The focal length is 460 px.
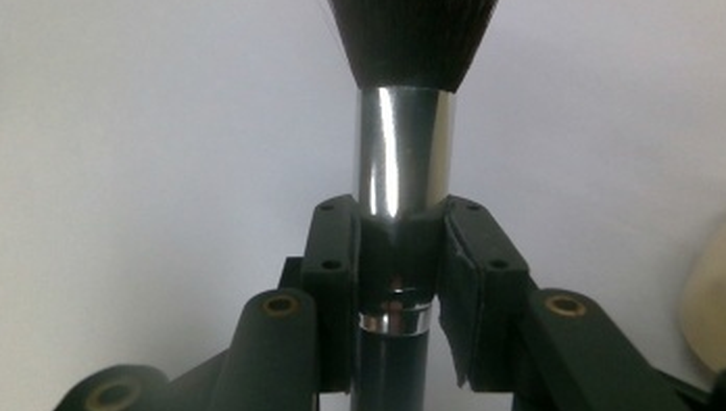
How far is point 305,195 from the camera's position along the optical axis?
201 mm

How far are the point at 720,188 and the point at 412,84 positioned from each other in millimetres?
157

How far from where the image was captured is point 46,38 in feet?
0.940

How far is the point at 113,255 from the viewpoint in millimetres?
205

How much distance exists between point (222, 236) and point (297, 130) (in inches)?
2.41

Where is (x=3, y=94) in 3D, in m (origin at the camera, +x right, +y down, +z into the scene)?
(-0.218, -0.067, 0.270)

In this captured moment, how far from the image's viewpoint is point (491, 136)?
197 millimetres

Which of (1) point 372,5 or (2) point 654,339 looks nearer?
(1) point 372,5

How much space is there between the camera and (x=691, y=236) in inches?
6.46

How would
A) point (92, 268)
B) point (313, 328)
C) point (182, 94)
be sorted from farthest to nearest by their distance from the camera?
point (182, 94) > point (92, 268) > point (313, 328)

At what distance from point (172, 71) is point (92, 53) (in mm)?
63

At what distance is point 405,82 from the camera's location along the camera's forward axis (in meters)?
0.076

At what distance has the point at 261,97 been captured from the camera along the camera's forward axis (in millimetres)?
231

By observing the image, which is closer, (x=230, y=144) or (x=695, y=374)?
(x=695, y=374)

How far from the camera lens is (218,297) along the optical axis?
187 millimetres

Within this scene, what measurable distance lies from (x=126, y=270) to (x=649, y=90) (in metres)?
0.241

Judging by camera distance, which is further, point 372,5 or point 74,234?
point 74,234

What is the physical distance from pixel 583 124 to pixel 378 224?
0.488 feet

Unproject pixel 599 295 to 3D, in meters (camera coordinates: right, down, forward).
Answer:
(0.084, 0.032, 0.161)

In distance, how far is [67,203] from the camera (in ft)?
0.734

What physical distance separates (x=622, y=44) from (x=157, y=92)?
9.22 inches

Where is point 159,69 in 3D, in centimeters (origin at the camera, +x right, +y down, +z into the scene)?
(-11.5, -7.7, 25.4)

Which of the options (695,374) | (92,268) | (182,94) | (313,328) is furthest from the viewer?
(182,94)
